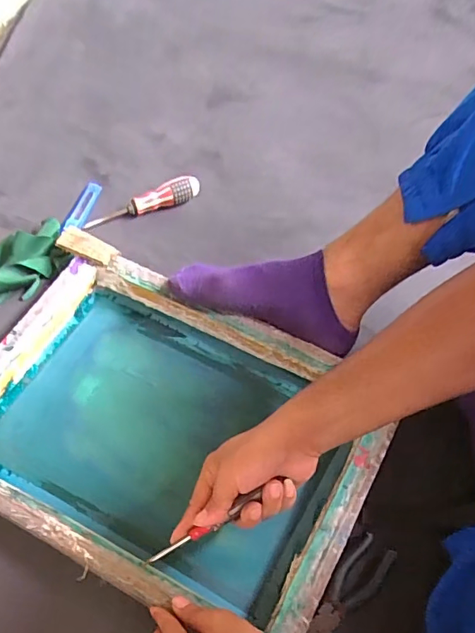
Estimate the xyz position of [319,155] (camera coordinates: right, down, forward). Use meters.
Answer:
(0.116, -0.220, 0.869)

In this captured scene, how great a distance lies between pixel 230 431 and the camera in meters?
0.568

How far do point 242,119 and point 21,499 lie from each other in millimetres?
696

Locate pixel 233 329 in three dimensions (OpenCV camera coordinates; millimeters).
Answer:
(-11, 30, 617)

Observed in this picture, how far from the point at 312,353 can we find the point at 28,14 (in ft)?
2.552

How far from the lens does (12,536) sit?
453mm

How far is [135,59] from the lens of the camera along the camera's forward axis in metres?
0.955

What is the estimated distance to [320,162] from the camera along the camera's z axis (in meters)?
0.863

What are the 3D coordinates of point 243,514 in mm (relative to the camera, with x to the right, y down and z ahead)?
(5, 195, 429)

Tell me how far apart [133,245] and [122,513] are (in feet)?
1.312

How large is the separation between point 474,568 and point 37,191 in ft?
2.468

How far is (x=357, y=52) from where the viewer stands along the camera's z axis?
1.074m

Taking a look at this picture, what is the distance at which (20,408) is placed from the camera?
54.8 centimetres

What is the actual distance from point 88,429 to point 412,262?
410mm

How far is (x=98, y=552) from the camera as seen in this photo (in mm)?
424

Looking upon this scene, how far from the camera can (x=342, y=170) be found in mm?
864

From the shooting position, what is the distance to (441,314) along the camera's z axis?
0.421m

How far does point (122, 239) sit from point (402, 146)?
47.3 centimetres
